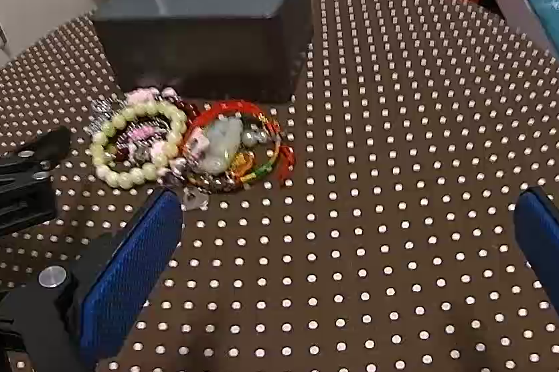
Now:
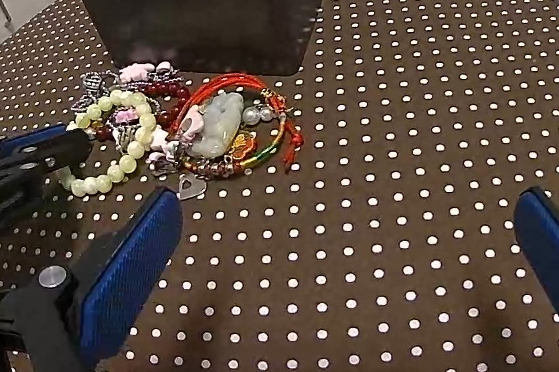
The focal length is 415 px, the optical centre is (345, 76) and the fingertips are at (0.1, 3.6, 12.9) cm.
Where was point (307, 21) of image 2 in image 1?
[299, 54]
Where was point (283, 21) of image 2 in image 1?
[279, 55]
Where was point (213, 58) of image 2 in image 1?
[214, 86]
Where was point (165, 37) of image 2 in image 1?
[171, 65]
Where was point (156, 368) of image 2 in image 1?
out of view
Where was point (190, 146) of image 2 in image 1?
[195, 163]
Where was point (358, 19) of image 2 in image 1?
[345, 54]
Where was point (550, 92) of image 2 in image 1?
[524, 132]
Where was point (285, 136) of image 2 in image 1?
[279, 156]
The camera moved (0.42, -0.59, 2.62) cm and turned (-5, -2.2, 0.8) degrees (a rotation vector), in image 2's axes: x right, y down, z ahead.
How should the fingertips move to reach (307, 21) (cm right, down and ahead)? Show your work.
Same point in image 1: (299, 54)
Lens distortion: small
With the camera's turn undone = (299, 54) rotated by (5, 2.2, -0.8) degrees = (314, 18)
Shift in x = 314 - 307 = 7 px, too small to triangulate
Estimated depth: about 26.6 cm
Right of the camera = (x - centre x) * depth / focal length = (307 - 345) * 26.6 / 415 = -2.4 cm
Down from the camera = (y - centre y) * depth / focal length = (21 - 76) * 26.6 / 415 = -3.5 cm
Offset = (right, down, depth) - fingertips = (-2.4, -3.5, 26.6) - (0.1, 3.6, 12.9) = (-2.5, -7.1, 13.7) cm
If I closed now, would that point be between the fingertips? no
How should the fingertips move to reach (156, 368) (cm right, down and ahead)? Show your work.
Same point in image 1: out of view, so can't triangulate
Estimated depth: about 12.4 cm
Right of the camera: about -7.7 cm
Down from the camera: about 11.9 cm
Offset = (right, down, depth) - fingertips = (-7.7, 11.9, 12.4) - (0.1, 3.6, 12.9) = (-7.8, 8.3, -0.5) cm
If I closed now, would that point be between the fingertips? no
